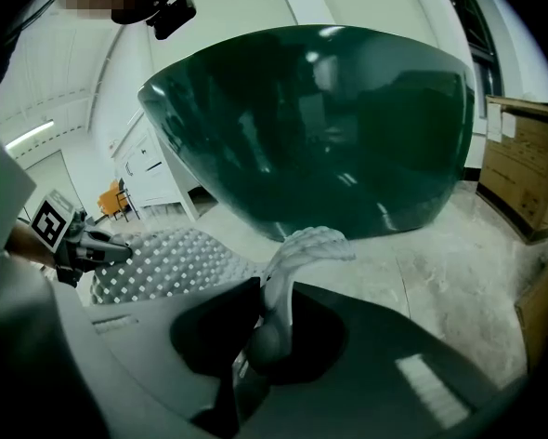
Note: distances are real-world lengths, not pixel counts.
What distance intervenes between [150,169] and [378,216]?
1205mm

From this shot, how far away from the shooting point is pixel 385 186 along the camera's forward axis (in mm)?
270

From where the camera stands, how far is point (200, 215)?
906 mm

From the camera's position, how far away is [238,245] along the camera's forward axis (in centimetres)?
56.2

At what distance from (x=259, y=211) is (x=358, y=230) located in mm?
308

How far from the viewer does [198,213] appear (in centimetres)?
94.9

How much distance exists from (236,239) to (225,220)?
8.25 inches

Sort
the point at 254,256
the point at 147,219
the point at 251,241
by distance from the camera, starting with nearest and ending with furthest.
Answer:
the point at 254,256 < the point at 251,241 < the point at 147,219

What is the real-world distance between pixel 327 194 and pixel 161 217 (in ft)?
4.618

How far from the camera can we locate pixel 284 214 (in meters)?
0.385

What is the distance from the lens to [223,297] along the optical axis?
0.252 ft

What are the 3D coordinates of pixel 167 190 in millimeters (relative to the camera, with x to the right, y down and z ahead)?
(-695, -185, 770)

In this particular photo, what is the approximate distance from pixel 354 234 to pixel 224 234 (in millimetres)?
545

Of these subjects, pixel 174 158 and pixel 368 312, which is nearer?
pixel 368 312

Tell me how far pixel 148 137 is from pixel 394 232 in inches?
49.60

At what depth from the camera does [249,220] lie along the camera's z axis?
44.8 centimetres

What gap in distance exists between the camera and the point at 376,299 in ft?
0.901

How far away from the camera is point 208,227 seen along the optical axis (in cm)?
74.0

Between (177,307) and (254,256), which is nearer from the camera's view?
(177,307)

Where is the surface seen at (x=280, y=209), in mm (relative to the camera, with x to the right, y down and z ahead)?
(16, -26, 374)

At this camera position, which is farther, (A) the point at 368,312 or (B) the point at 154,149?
(B) the point at 154,149

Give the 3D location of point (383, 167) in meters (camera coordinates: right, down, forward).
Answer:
(0.225, -0.102, 0.238)

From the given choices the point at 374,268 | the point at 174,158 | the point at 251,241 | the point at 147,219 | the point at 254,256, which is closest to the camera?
the point at 374,268
